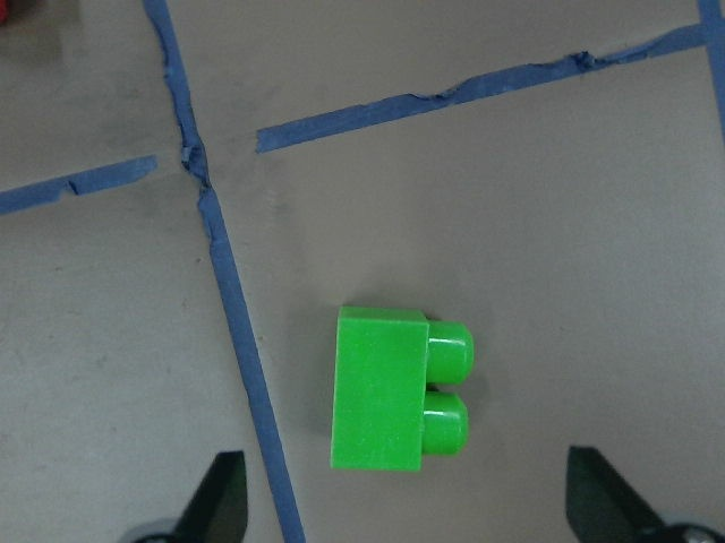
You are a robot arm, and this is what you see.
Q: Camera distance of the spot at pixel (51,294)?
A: ~9.5 in
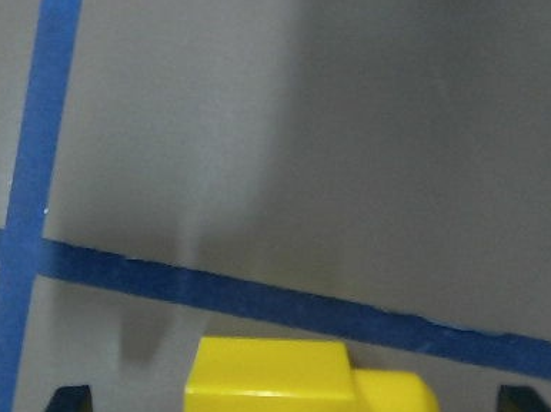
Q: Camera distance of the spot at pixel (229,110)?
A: ~6.6 in
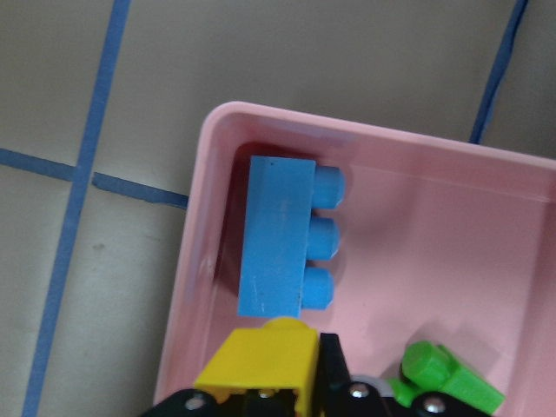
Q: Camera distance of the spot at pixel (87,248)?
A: ~10.5 in
